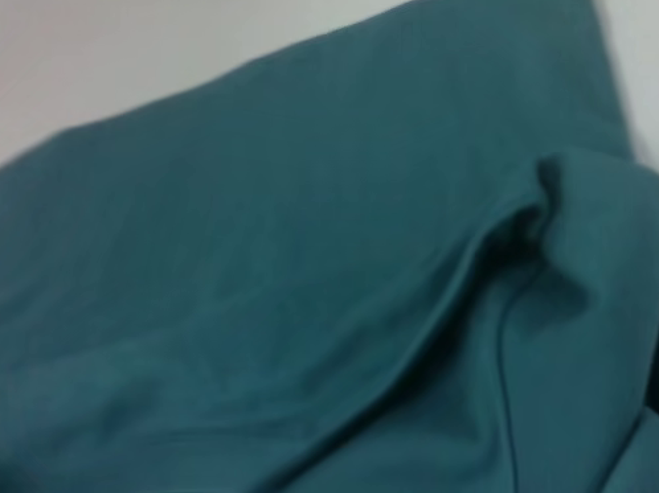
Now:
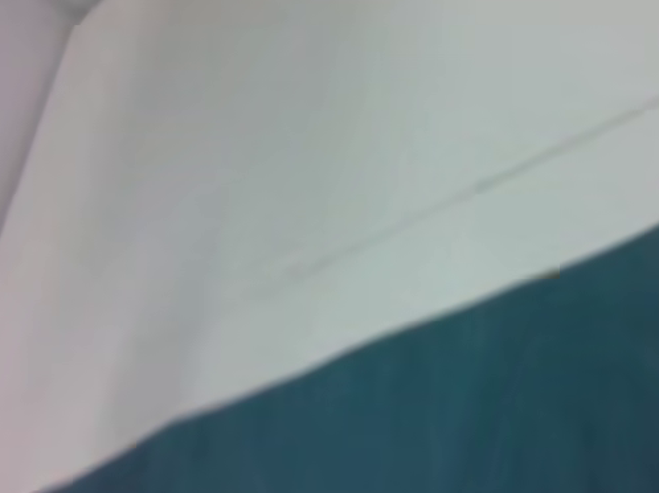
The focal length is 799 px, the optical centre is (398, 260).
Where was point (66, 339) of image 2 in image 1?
out of view
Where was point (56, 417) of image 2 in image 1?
out of view
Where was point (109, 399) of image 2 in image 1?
out of view
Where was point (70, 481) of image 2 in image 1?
out of view
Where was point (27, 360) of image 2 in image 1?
out of view
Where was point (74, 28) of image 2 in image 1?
out of view
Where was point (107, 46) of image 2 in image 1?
out of view
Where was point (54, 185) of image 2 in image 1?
out of view
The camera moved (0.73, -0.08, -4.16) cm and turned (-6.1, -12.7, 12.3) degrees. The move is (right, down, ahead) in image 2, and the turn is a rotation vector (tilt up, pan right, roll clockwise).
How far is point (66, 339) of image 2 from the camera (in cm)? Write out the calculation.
Same point in image 1: out of view, so can't triangulate
Depth ≈ 68.3 cm
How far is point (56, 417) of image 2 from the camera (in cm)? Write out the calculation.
Same point in image 1: out of view, so can't triangulate
Depth ≈ 63.0 cm
